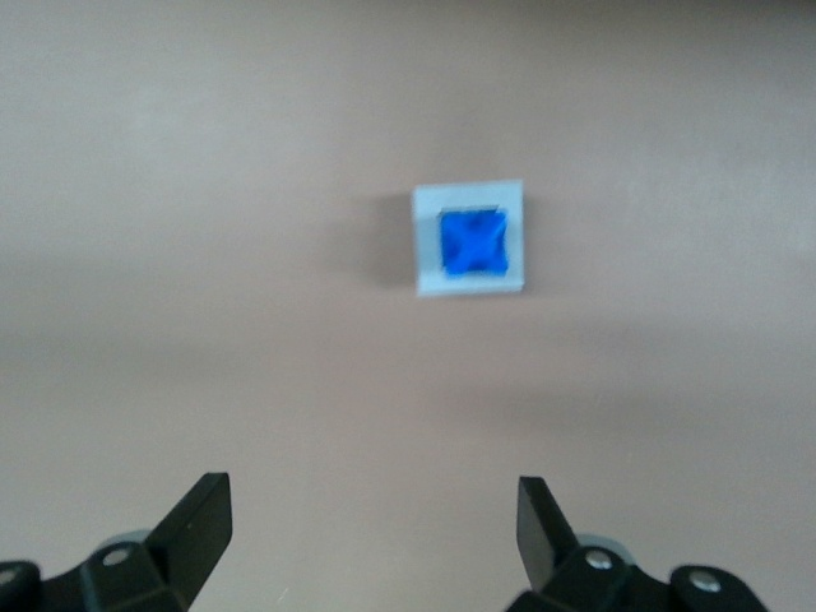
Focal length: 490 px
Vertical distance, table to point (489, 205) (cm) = 7.7
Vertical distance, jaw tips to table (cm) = 35.8
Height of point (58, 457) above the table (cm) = 0.0
